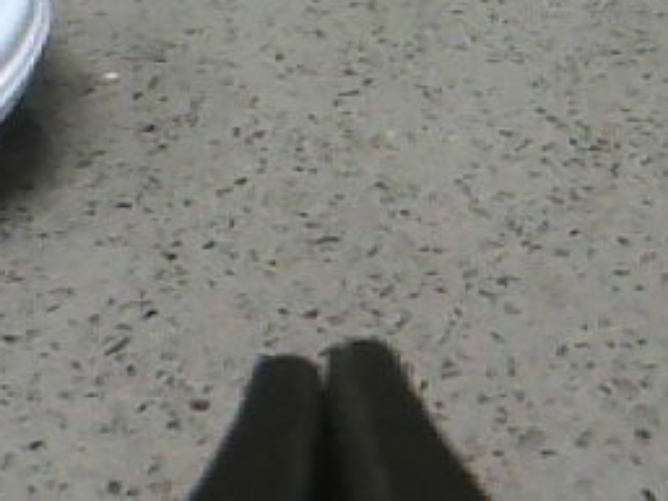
Prompt: distance from camera to the surface at (346, 9)? Reply in plain English.
Response: The depth at the surface at (346, 9) is 294 mm.

Prompt: Compare the depth of the surface at (81, 58) and the surface at (336, 463). Which is farther? Reply in plain English.
Response: Of the two, the surface at (81, 58) and the surface at (336, 463), the farther is the surface at (81, 58).

Prompt: need distance the surface at (81, 58) to the surface at (37, 307)
Reply in plain English.
Response: A straight line from the surface at (81, 58) to the surface at (37, 307) would be 81 mm long.

Prompt: Identify whichever of the surface at (279, 149) and the surface at (24, 476) lies farther from the camera. Reply in plain English.
Response: Depth comparison of the surface at (279, 149) and the surface at (24, 476): the farther is the surface at (279, 149).

